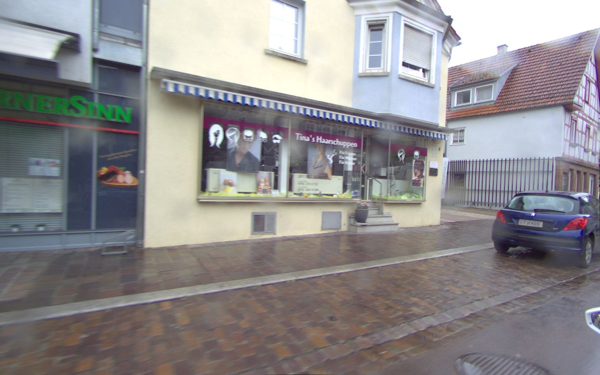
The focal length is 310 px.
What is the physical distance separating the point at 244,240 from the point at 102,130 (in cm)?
365

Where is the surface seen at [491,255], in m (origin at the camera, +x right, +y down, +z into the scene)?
(4.17, 1.39, 6.81)

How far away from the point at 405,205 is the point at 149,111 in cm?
794

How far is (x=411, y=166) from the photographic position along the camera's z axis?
10.1 metres

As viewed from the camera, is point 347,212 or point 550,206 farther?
point 347,212

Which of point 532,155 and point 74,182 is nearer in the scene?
point 74,182

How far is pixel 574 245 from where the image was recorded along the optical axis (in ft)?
19.9

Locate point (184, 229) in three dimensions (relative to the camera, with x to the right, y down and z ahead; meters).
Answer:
(-2.55, 0.83, 6.65)

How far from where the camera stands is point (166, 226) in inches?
253

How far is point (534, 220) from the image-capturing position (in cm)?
663

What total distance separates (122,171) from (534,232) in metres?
8.62

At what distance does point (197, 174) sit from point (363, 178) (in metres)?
5.50

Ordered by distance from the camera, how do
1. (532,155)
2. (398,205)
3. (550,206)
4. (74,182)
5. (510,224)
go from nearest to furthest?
(74,182), (550,206), (510,224), (398,205), (532,155)

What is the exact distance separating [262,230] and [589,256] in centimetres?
674

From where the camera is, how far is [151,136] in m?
6.19

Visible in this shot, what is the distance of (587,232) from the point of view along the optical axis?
19.9 feet

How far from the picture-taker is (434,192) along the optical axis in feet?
36.2

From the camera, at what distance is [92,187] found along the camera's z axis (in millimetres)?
6055

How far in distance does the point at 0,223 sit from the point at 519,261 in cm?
1001

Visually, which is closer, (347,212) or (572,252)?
(572,252)

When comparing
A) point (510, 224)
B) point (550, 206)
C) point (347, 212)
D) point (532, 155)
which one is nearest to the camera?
point (550, 206)

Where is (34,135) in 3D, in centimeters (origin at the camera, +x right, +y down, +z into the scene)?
(-504, -98, 579)

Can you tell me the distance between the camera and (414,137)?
10794mm
